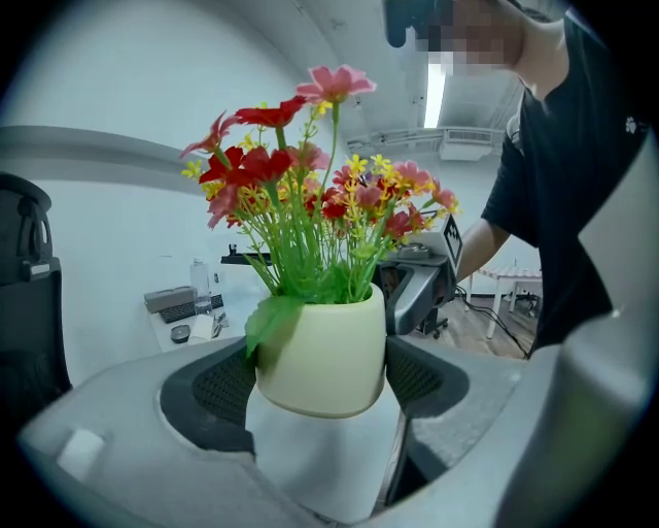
<question>Kindly provide the distance between the spot at [449, 161] and the spot at [391, 131].
Options: 2.87 m | 1.54 m</question>
<answer>1.54 m</answer>
<question>From where this photo was taken, how far away is the spot at [425, 149]?
Options: 9.72 m | 2.61 m | 5.04 m</question>
<answer>2.61 m</answer>
<question>Depth-wise, the spot at [416, 133] or the spot at [428, 161]: which comes first?
Options: the spot at [416, 133] | the spot at [428, 161]</question>
<answer>the spot at [416, 133]</answer>
<question>Which one is closer up, the spot at [439, 331] or the spot at [395, 136]?
Options: the spot at [395, 136] | the spot at [439, 331]</question>
<answer>the spot at [439, 331]</answer>
<question>Check: the spot at [391, 131] nearer than 4 m to camera?
Options: No | Yes</question>
<answer>Yes</answer>
<question>Could you check if the spot at [449, 161] is closer to the camera than 4.7 m?
Options: No | Yes</question>
<answer>Yes</answer>
